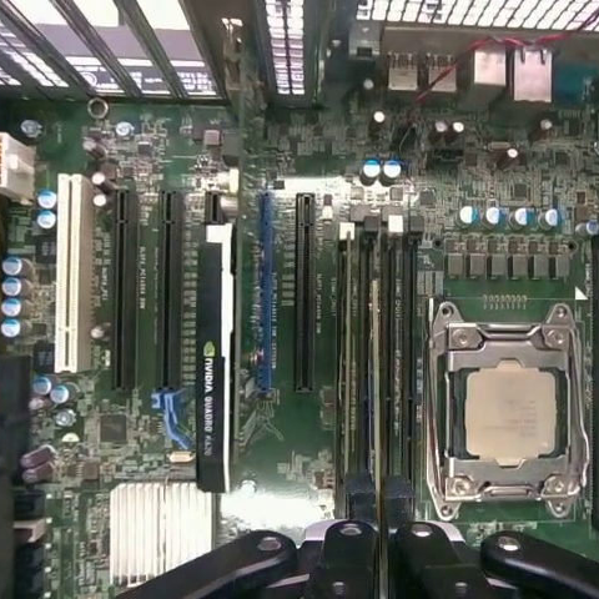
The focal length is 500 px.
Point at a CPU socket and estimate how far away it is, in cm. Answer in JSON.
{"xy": [508, 439], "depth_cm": 22.8}
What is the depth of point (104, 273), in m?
0.224
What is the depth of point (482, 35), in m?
0.203
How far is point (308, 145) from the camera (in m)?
0.233
